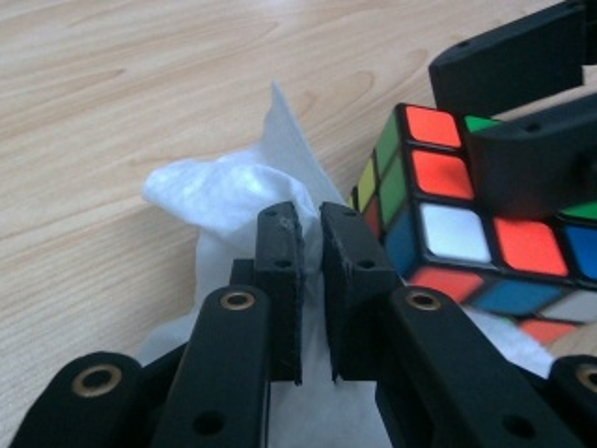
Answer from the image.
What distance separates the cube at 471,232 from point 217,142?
115 millimetres
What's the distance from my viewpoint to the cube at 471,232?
100 millimetres
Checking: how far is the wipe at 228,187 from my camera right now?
96 millimetres
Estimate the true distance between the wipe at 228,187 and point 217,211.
6 millimetres
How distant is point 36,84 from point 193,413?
190 millimetres
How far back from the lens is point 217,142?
177 millimetres
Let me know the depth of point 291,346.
76 millimetres
